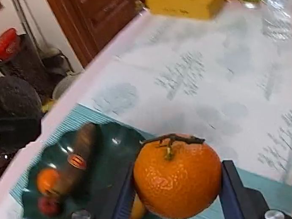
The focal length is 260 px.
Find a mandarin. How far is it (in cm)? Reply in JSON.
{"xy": [177, 175], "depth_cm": 9.9}
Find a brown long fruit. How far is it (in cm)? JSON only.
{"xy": [80, 160], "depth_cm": 36.7}
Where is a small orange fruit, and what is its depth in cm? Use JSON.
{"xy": [47, 181], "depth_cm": 34.6}
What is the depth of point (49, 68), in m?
1.468
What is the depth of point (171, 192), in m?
0.098
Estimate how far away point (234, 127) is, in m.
0.393
